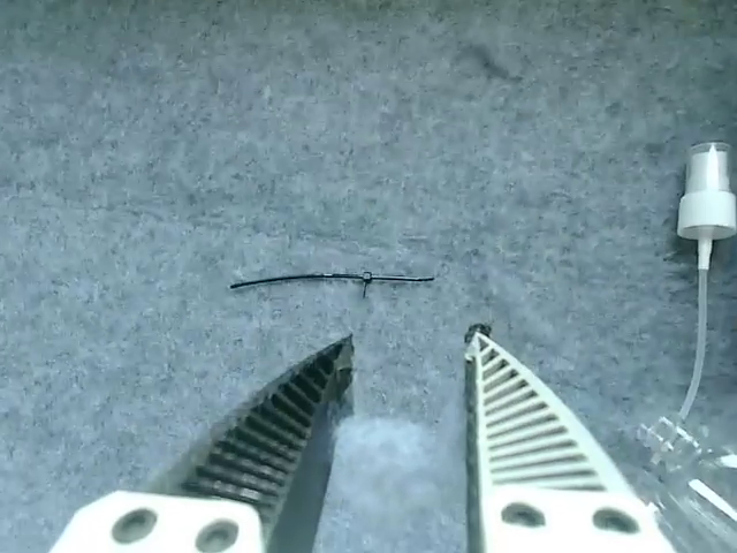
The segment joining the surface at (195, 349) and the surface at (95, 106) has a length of 167 mm.
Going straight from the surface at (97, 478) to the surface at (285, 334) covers 130 mm.
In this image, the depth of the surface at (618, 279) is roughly 248 mm.
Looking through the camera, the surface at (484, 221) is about 264 mm away.
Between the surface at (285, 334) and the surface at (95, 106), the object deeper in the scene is the surface at (95, 106).
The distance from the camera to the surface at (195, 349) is 284 mm.
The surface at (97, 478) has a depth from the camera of 283 mm.
